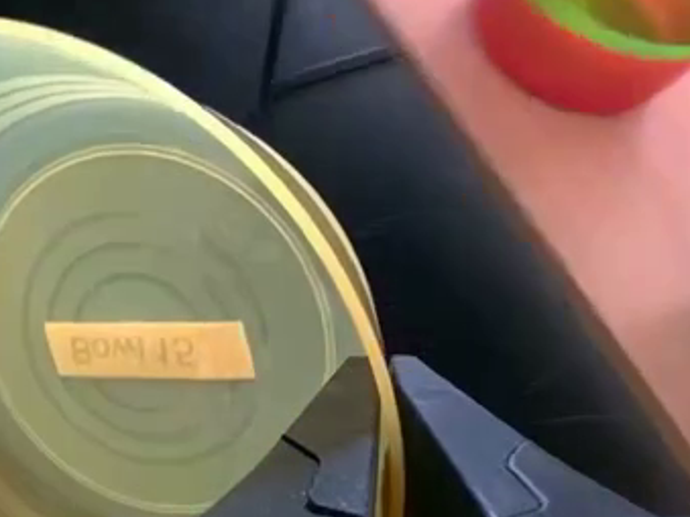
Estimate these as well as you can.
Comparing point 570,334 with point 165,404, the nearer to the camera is point 165,404.
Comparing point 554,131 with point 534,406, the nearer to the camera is point 554,131.
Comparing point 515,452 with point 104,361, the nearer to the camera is point 515,452.
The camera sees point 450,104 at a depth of 29.5 centimetres.
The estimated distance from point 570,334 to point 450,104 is 19.8 centimetres.
